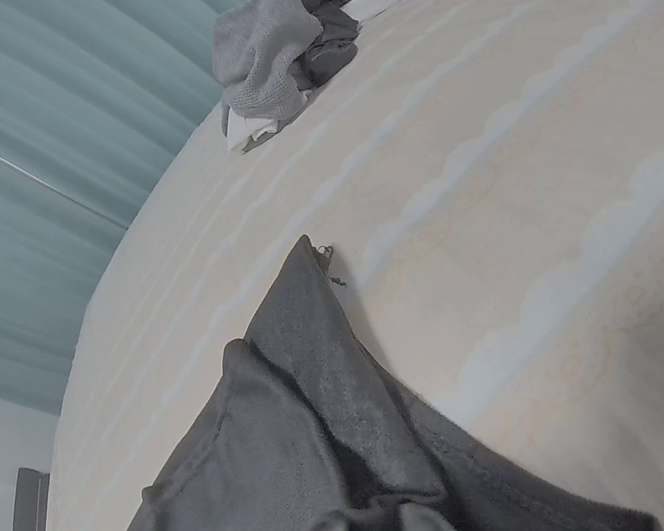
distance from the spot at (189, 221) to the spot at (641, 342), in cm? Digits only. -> 46.0
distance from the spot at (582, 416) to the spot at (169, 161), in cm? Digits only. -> 166.2
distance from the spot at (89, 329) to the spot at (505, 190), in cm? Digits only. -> 112.3
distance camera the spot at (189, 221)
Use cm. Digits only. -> 42.4
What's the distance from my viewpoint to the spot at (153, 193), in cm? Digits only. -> 111.9
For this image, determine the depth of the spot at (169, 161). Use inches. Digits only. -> 55.8
